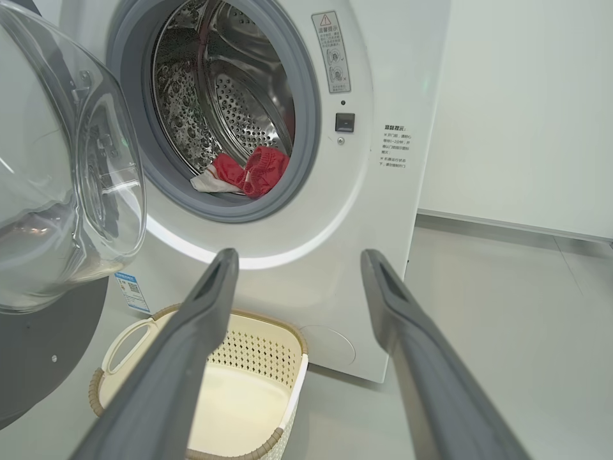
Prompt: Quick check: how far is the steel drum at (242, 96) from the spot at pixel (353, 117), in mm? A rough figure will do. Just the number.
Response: 513

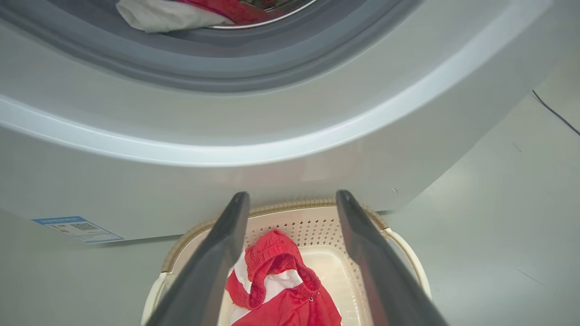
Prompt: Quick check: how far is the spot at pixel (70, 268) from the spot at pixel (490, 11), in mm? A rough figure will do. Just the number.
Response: 532

